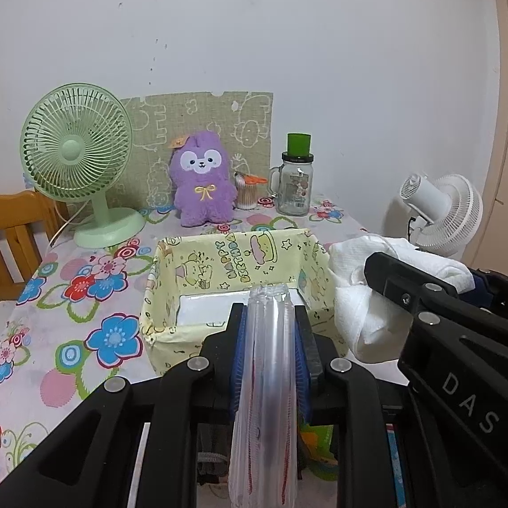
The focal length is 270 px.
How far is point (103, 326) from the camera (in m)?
0.307
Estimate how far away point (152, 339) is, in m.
0.189
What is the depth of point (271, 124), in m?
0.653
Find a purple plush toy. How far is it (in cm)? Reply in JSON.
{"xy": [203, 180], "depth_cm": 55.2}
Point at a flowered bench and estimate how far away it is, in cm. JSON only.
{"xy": [85, 286], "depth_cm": 37.4}
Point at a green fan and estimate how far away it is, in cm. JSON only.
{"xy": [79, 162], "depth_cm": 36.1}
